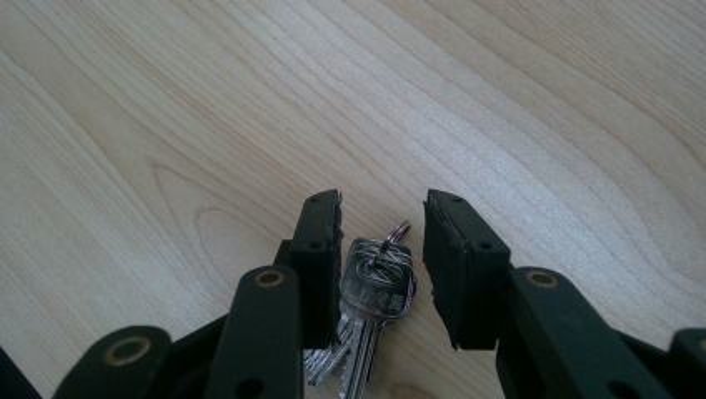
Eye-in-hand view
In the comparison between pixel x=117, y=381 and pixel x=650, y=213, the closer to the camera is pixel x=117, y=381.
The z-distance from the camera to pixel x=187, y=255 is 143 millimetres.
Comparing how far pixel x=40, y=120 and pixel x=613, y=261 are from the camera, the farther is pixel x=40, y=120.
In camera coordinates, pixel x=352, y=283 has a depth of 125 millimetres.
